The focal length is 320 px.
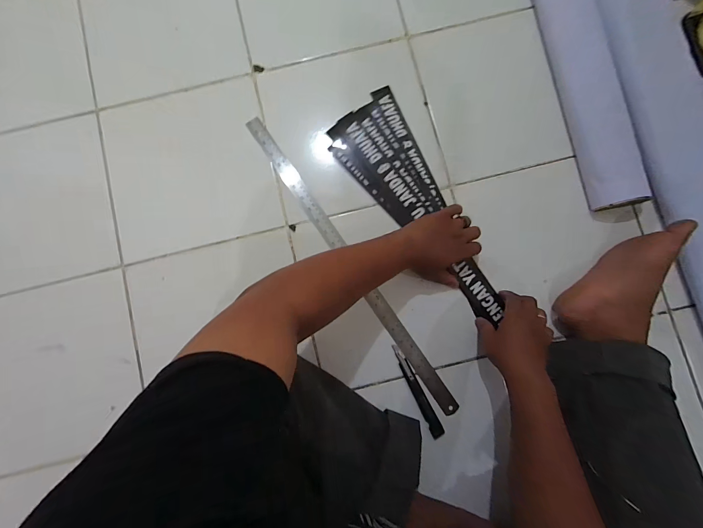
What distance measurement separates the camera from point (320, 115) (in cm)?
58.7

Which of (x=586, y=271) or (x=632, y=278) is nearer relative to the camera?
(x=632, y=278)

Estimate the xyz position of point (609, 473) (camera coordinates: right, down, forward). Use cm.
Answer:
(32.8, 26.6, 40.7)

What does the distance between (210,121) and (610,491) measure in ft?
2.672

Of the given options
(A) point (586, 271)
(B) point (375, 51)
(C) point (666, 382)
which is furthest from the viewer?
(B) point (375, 51)

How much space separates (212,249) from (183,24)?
43.7cm

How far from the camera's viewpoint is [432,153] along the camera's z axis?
0.578 meters

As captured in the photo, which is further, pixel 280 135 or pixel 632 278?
pixel 280 135

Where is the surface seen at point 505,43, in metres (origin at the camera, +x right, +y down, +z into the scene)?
(0.280, -0.400, 0.580)

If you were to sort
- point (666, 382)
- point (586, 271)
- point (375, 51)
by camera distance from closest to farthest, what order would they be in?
1. point (666, 382)
2. point (586, 271)
3. point (375, 51)

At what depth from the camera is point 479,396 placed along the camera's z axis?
544mm

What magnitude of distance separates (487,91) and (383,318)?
0.479m

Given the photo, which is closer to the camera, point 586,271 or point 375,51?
point 586,271

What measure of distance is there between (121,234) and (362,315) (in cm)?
45.0

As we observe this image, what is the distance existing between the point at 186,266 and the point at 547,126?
2.320 ft

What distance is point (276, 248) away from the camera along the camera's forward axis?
56.7 centimetres

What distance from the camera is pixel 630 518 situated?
383 mm

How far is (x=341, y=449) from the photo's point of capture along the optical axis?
43.7 centimetres

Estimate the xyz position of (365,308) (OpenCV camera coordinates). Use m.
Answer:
(0.024, 0.077, 0.557)

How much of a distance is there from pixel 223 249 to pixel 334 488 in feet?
1.345

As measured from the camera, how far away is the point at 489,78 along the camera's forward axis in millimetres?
606

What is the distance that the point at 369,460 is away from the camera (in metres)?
0.460

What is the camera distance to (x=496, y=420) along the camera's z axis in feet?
1.766
